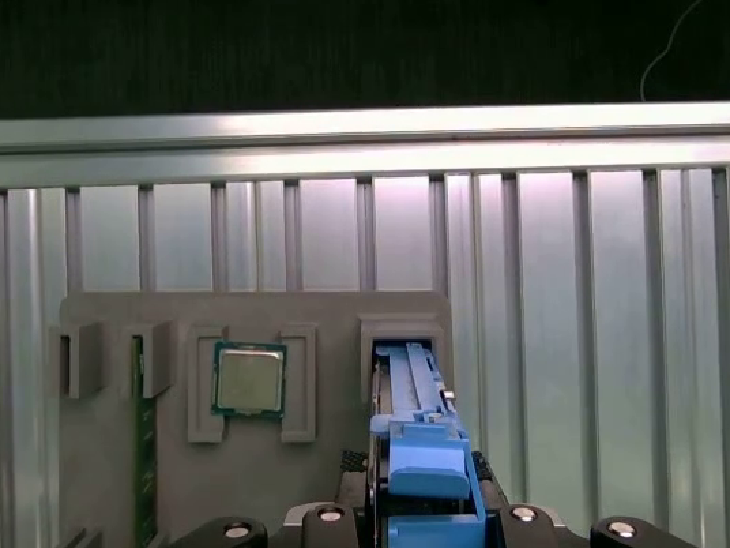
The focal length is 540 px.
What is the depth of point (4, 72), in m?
1.087
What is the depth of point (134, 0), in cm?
108.8
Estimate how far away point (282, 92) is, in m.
1.096
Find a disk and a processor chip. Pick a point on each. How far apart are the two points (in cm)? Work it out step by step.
Disk: pixel (417, 453), depth ≈ 12.6 cm
Processor chip: pixel (247, 381), depth ≈ 27.1 cm
Difference across the image ≈ 8.0 cm
Depth difference = 27.1 - 12.6 = 14.5 cm
Straight-line distance = √(difference across the image² + depth difference²) = √(8.0² + 14.5²) = 16.6 cm
